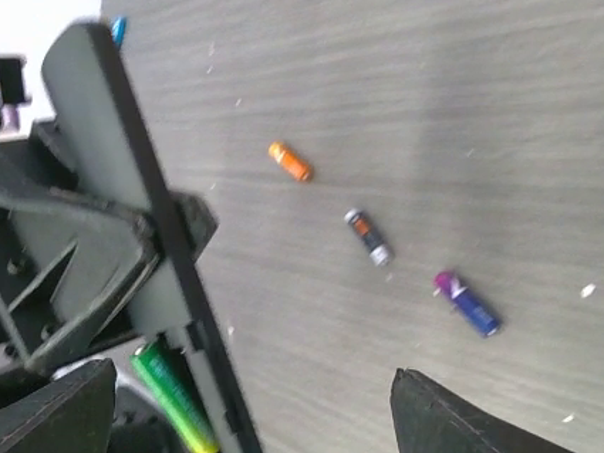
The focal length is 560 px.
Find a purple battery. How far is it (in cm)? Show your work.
Position in the image: (448, 281)
Opposite edges: (439, 274), (495, 332)
Size in pixels = √((495 − 439)² + (332 − 274)²) = 81 px
True size ≈ 4.3 cm
Distance = focal length × true size ÷ size in pixels = 560 × 4.3 ÷ 81 = 29.7 cm
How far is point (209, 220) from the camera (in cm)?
17.0
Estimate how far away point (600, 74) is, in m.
0.250
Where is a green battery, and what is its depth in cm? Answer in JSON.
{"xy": [189, 422], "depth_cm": 18.4}
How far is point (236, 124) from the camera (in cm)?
45.3
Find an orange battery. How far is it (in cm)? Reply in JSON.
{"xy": [280, 152], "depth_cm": 40.0}
